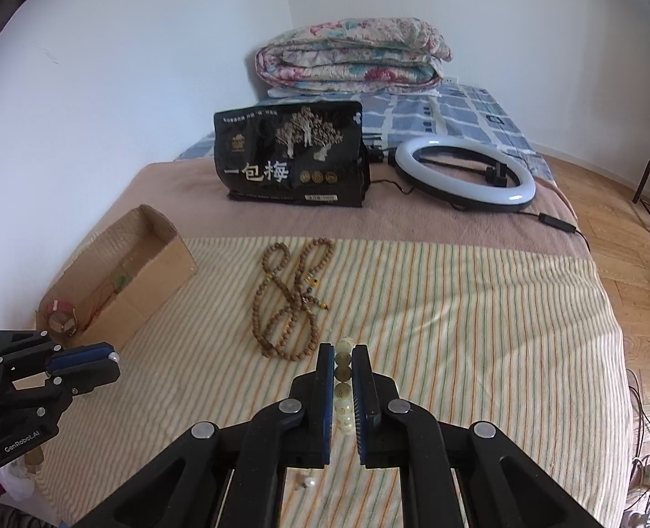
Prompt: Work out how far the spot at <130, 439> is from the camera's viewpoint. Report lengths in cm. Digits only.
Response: 19.2

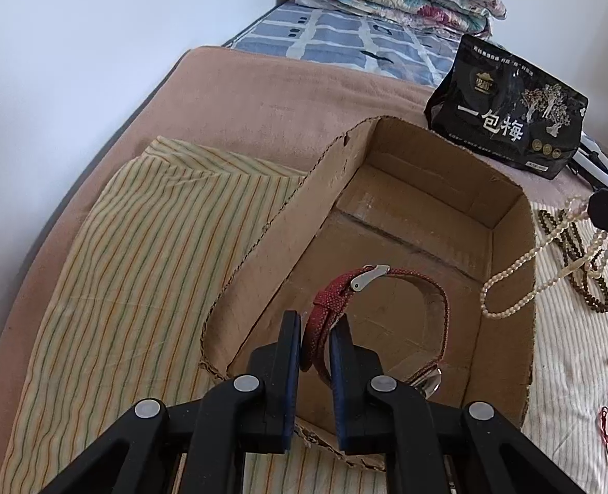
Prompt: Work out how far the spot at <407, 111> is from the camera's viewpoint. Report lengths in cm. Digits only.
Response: 41.9

